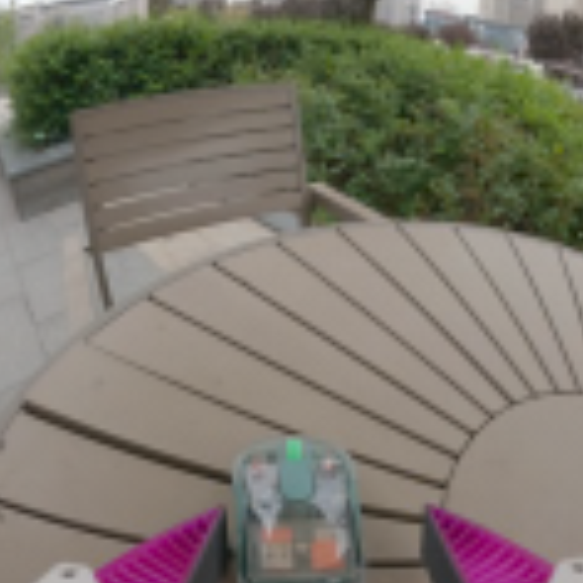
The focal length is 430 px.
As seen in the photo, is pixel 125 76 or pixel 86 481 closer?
pixel 86 481

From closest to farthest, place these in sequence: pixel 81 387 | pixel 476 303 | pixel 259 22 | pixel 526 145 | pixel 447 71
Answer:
pixel 81 387
pixel 476 303
pixel 526 145
pixel 447 71
pixel 259 22

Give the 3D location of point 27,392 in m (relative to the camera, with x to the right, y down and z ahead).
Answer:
(-0.189, 0.064, 0.259)

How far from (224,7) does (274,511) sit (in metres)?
5.31

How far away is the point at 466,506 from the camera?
0.656 feet

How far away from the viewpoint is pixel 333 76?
8.172 feet

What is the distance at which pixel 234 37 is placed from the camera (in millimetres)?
3057

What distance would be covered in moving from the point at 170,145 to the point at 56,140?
240.4 cm

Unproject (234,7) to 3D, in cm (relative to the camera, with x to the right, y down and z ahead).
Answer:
(-72.5, -334.9, 419.3)

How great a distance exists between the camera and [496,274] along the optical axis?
1.348 feet

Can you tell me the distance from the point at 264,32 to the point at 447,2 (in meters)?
3.22

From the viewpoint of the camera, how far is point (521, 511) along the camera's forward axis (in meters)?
0.19

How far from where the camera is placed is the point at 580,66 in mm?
3630

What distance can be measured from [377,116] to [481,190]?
0.87m

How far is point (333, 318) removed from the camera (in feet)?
1.10

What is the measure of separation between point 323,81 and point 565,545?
9.354ft

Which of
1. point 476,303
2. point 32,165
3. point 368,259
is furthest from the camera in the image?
point 32,165

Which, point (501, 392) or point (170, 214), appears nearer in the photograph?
point (501, 392)

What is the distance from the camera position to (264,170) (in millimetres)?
899

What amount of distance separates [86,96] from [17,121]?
620 millimetres

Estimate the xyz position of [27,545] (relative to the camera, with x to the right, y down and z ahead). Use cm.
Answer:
(-14.7, 12.7, 16.7)

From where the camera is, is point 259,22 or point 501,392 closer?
point 501,392

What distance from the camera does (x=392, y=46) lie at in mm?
2784
